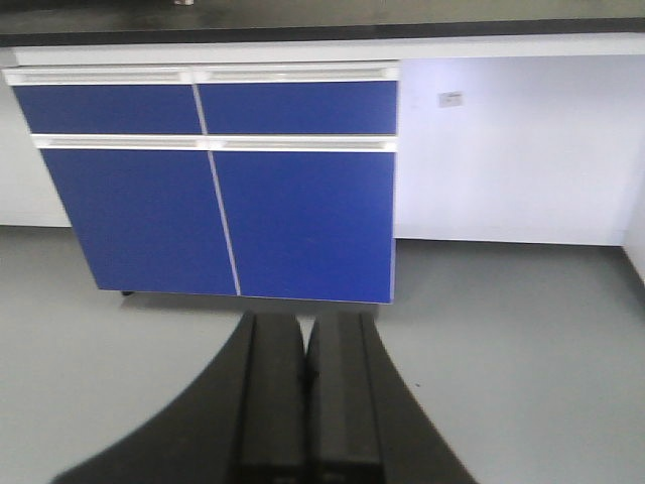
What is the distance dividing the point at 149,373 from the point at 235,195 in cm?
51.0

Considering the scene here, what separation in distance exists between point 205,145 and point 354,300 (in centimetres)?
51.6

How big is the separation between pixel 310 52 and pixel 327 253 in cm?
44.6

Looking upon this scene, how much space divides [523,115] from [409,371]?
2.211ft

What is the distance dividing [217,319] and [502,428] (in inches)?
29.39

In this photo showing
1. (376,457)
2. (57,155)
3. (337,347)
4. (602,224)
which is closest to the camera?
(376,457)

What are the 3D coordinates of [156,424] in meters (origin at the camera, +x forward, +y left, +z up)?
(0.074, 0.023, -0.030)

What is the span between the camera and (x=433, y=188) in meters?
1.349

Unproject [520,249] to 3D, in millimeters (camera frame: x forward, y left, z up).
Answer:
(1495, -626, -89)

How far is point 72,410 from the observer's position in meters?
1.156

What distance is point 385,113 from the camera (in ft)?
3.027

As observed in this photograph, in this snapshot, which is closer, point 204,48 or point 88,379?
point 204,48

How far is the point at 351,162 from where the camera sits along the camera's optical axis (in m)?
0.992

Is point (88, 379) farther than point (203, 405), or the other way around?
point (88, 379)

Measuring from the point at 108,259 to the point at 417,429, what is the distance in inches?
50.58

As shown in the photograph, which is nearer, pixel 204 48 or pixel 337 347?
pixel 337 347

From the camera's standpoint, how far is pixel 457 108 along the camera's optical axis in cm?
122.1

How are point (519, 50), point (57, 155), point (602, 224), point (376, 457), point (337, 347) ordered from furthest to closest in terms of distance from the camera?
point (602, 224) → point (57, 155) → point (519, 50) → point (337, 347) → point (376, 457)

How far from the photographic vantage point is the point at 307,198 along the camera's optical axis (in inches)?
41.53

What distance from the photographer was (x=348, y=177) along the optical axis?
101.5cm

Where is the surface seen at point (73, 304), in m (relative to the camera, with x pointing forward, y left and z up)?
(1.451, 0.689, -0.244)

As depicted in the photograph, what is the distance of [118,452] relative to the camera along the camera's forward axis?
2.66 inches

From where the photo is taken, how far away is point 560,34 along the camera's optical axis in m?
0.862
